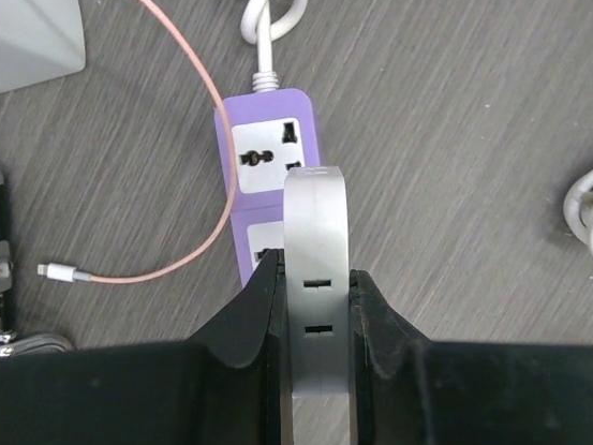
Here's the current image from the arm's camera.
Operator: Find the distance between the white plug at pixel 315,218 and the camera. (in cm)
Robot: approx. 11.6 cm
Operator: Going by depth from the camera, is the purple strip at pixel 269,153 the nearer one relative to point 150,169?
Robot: yes
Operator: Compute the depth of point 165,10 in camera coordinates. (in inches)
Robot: approx. 10.0 in
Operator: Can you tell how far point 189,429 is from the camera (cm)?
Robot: approx. 3.3 cm
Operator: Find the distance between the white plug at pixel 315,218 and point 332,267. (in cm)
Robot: approx. 1.3 cm
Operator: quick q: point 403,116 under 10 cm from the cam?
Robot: no
